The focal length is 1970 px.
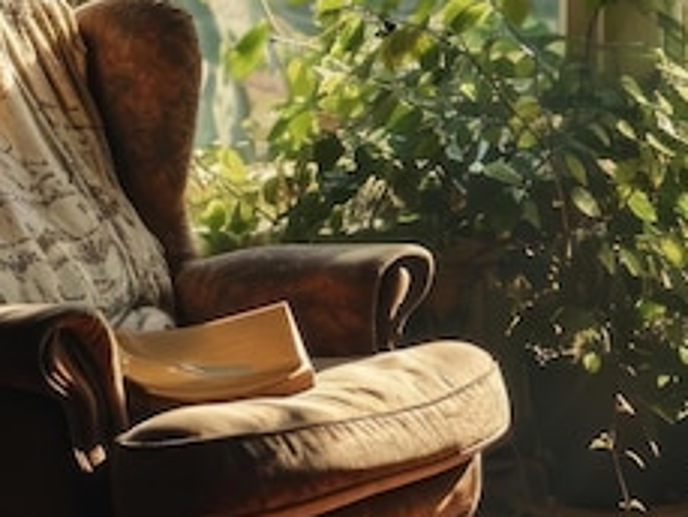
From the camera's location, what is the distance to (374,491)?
2.57 metres

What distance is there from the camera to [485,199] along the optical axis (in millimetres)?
3254

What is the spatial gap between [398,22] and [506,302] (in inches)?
26.5

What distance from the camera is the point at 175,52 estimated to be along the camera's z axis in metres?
3.17

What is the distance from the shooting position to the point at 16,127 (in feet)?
9.95

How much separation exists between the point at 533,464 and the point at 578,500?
10 cm

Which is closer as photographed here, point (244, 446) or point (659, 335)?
point (244, 446)

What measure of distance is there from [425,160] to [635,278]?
40cm

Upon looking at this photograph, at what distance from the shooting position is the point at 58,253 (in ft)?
9.80

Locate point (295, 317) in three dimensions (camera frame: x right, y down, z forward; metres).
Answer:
(-0.07, 0.09, 3.00)

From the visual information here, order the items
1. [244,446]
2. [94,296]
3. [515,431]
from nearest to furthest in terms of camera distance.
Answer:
[244,446]
[94,296]
[515,431]

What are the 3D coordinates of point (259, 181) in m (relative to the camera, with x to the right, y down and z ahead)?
(-0.16, -0.15, 3.74)

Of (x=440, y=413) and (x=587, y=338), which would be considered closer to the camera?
(x=440, y=413)

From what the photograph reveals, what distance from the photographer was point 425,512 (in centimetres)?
270

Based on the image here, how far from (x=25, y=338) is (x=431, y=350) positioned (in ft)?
2.07

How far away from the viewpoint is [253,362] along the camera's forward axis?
2730 millimetres

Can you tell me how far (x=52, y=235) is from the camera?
299 centimetres

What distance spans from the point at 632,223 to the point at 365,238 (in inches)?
18.3

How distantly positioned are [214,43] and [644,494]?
1.35m

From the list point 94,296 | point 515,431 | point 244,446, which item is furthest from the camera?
point 515,431

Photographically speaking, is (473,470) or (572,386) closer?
(473,470)

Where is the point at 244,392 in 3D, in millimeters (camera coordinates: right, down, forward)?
(-134, 181, 2662)

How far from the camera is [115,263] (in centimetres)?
307
